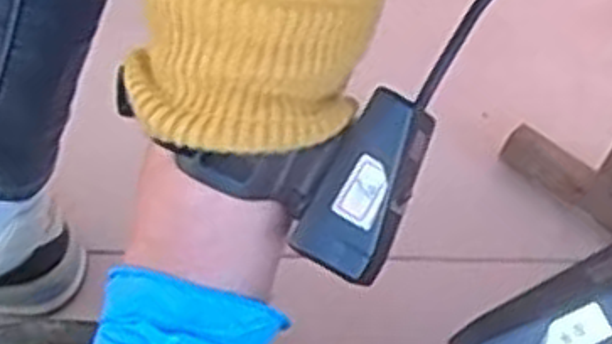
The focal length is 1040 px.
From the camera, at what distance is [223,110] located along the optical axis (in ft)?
1.218

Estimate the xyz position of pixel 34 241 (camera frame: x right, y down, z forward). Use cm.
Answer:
(-17.2, 4.4, 65.4)

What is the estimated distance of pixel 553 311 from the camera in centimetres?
34.0

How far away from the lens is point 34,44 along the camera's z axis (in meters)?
0.518

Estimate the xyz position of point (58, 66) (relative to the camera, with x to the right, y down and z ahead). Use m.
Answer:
(-0.133, -0.057, 0.551)

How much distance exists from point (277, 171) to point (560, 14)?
49.9 cm

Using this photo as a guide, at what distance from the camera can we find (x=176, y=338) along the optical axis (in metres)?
0.394

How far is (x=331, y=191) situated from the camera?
388 millimetres

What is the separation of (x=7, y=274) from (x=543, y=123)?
16.64 inches

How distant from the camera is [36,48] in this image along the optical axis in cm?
52.1

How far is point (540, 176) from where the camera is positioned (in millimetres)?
747

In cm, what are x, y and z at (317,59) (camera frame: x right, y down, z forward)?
(0.4, -4.1, 37.6)

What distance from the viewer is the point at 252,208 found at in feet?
1.288

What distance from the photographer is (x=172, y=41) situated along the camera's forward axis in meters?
0.374
